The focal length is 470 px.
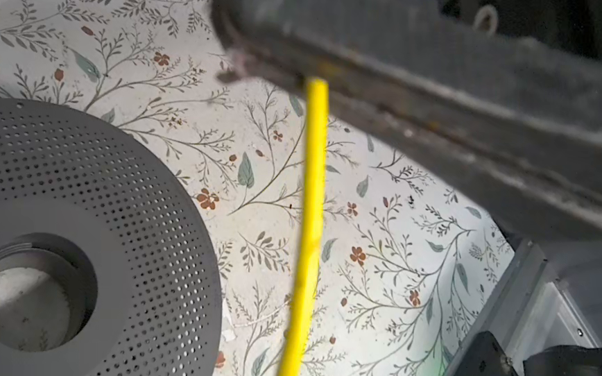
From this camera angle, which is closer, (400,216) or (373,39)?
(373,39)

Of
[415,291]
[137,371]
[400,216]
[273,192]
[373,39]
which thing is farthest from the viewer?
[400,216]

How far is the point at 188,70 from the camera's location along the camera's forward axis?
41.8 centimetres

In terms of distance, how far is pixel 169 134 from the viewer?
0.378 metres

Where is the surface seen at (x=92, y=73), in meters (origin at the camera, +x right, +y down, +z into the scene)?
(-0.166, -0.085, 0.355)

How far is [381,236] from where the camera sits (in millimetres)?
493

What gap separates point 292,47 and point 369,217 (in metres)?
0.445

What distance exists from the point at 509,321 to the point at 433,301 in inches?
5.13

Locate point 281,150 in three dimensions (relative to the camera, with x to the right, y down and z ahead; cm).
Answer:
(-2.0, -3.4, 45.2)

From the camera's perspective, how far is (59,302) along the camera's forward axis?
27.9 cm

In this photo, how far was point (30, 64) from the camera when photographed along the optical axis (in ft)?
1.066

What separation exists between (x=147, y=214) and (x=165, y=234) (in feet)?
0.051

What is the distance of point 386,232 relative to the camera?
499 millimetres

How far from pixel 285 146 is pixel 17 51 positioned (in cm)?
23.9

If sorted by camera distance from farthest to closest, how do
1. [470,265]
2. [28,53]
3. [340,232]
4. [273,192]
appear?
1. [470,265]
2. [340,232]
3. [273,192]
4. [28,53]

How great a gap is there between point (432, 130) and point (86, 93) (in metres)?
0.339

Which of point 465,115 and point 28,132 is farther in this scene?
point 28,132

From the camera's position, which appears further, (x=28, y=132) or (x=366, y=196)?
(x=366, y=196)

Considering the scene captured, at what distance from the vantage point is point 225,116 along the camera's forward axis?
42.4 cm

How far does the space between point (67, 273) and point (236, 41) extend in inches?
10.10

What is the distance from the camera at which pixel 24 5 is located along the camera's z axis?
0.339 meters

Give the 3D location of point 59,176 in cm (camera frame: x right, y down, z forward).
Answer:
(-13.1, -0.6, 24.2)

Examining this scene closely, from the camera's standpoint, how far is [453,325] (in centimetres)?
51.0
